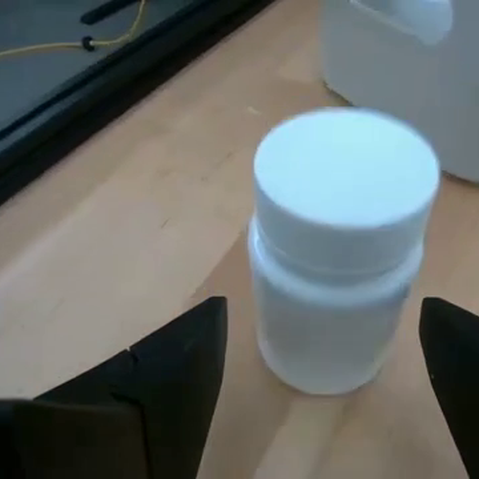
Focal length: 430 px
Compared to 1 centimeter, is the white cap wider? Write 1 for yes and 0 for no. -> 1
